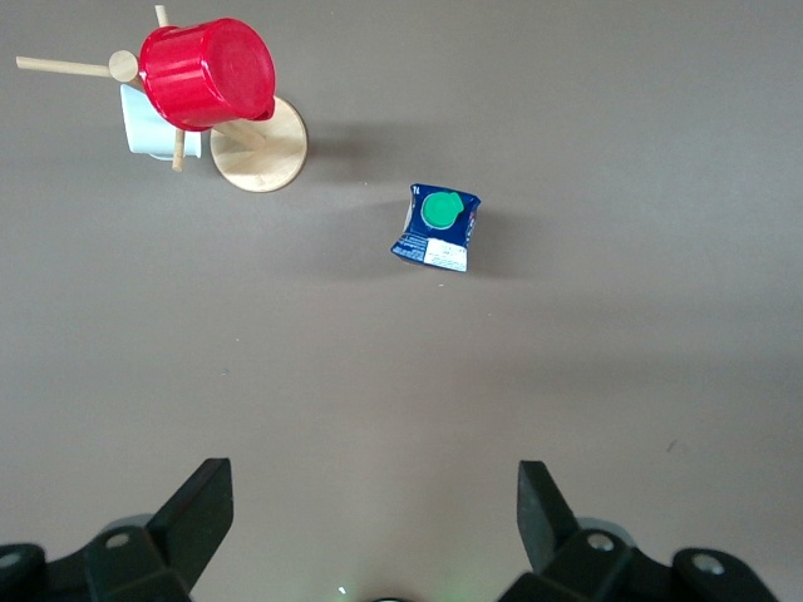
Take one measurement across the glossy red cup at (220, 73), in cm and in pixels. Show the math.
True size ≈ 9.3 cm
Opposite edges: (143, 84), (272, 66)
Size in the image = √((272 − 143)² + (84 − 66)²) = 130 px
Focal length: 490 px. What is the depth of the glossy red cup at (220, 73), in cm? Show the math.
Depth = focal length × true size ÷ size in the image = 490 × 9.3 ÷ 130 = 35.1 cm
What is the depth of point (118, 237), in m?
0.661
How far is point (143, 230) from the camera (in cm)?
65.8
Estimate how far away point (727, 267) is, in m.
0.627
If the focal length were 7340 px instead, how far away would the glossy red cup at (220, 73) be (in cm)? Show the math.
Depth = focal length × true size ÷ size in the image = 7340 × 9.3 ÷ 130 = 525.1 cm
